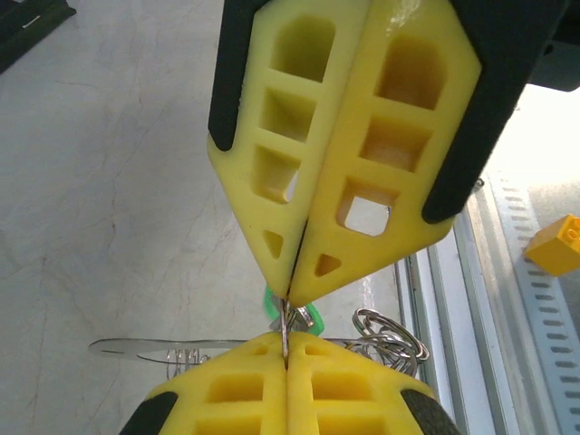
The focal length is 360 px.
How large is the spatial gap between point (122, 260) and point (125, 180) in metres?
0.074

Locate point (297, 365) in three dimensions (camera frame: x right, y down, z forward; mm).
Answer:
(3, 30, 72)

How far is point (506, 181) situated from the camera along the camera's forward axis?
36.3 cm

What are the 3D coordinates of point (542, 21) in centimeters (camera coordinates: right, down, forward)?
(3.5, -2.7, 4.9)

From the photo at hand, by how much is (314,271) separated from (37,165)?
12.78 inches

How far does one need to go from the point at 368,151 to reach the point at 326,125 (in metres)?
0.010

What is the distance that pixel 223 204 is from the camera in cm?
31.0

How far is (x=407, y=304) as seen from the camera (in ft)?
0.950

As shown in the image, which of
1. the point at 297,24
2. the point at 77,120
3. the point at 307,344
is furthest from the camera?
the point at 77,120

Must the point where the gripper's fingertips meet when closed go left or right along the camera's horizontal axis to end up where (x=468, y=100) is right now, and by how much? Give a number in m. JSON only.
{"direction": "right", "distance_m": 0.028}

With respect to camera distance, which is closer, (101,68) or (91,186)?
(91,186)

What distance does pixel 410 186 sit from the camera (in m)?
0.061

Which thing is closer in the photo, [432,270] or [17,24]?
[432,270]

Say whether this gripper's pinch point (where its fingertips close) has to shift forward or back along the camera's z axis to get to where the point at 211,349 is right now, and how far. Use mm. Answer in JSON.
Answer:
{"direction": "forward", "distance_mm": 162}

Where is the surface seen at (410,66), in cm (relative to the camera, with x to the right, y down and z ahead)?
(2.1, -2.6, 6.0)

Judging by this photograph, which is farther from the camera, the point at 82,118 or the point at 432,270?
the point at 82,118

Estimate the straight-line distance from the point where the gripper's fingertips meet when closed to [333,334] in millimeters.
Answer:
189

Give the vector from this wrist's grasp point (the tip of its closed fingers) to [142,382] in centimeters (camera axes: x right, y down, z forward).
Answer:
(-9.7, 7.6, 14.7)

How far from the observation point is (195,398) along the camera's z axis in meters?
0.062

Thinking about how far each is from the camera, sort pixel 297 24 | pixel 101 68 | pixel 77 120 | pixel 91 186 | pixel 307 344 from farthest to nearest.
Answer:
pixel 101 68 → pixel 77 120 → pixel 91 186 → pixel 307 344 → pixel 297 24

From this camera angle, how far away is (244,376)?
0.072m

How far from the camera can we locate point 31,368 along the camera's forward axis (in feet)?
0.771

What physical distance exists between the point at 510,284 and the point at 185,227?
28.5cm

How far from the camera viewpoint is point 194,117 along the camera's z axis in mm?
351

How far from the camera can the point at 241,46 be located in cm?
6.5

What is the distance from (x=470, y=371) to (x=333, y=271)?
262 millimetres

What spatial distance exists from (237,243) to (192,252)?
3.7 cm
